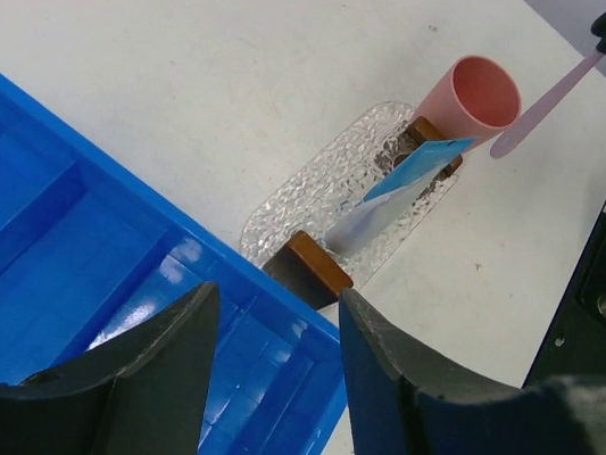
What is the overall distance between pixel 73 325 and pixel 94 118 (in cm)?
18.5

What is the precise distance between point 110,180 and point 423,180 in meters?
0.212

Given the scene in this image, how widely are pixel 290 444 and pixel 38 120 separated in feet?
0.931

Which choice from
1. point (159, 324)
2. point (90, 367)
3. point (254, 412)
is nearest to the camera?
point (90, 367)

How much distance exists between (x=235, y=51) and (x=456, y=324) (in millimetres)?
364

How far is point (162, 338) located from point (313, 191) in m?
0.362

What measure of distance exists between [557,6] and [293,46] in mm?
452

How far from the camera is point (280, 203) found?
434 mm

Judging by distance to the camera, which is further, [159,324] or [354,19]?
[354,19]

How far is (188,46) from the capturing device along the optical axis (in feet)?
1.498

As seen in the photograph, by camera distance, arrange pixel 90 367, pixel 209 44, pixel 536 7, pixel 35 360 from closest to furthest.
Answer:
pixel 90 367, pixel 35 360, pixel 209 44, pixel 536 7

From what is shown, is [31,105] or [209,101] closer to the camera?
[31,105]

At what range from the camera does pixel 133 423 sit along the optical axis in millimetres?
73

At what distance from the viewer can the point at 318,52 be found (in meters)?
0.512

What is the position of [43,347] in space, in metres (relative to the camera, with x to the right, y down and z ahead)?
(-0.194, 0.090, 0.324)

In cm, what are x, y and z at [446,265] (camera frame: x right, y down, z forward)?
(15.2, 4.1, 47.6)

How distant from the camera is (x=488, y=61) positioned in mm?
433

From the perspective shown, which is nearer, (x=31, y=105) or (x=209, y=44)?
(x=31, y=105)

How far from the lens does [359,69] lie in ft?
1.718

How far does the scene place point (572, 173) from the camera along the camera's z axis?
1.938 ft

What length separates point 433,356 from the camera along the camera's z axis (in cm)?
8.8

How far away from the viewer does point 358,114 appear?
502 millimetres

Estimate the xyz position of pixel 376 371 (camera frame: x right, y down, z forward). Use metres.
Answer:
(0.014, 0.027, 0.082)
